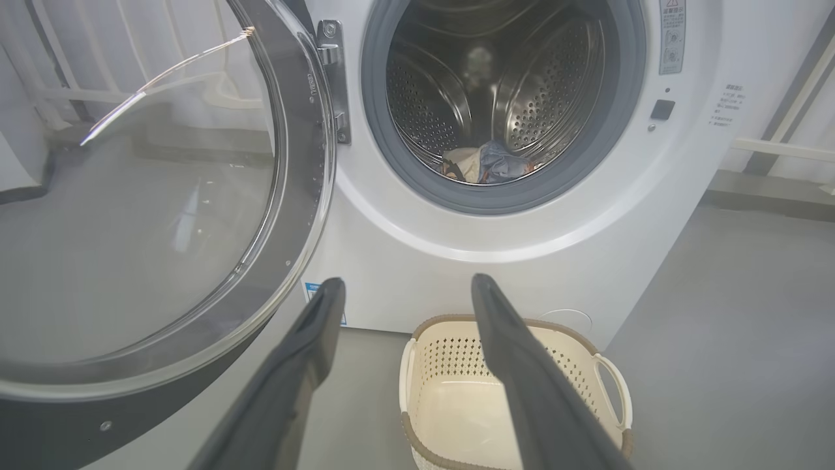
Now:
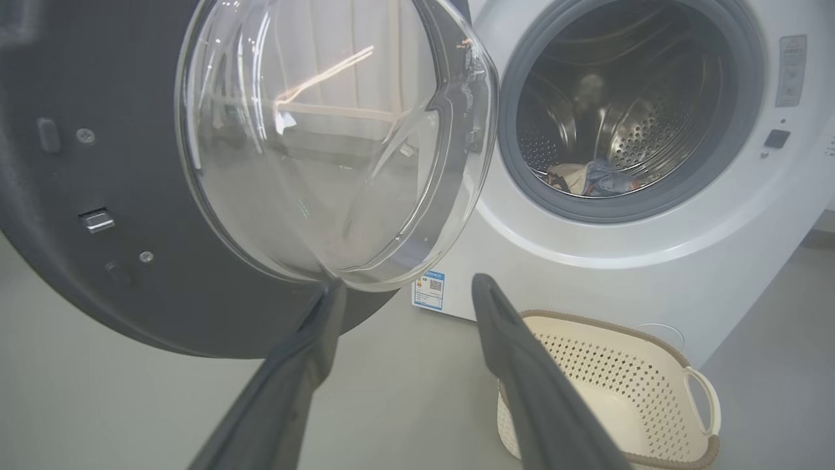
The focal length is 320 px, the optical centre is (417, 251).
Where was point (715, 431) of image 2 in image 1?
[628, 424]
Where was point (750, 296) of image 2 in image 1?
[647, 272]
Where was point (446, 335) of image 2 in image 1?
[353, 352]
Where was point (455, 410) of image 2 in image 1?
[366, 443]
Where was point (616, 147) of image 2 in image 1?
[512, 126]
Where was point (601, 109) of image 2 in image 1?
[493, 86]
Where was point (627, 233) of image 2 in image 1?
[524, 221]
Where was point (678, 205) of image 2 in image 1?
[571, 188]
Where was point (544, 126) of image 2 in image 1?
[437, 106]
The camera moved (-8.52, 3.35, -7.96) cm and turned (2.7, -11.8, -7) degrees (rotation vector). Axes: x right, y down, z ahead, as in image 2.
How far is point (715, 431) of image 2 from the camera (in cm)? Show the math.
Match in image 1: (628, 424)
Lens distortion: too large to triangulate
Depth by eye ≈ 39.8 cm
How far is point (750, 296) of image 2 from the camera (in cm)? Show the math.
Match in image 1: (647, 272)
Lens distortion: too large to triangulate
Depth by eye ≈ 49.4 cm
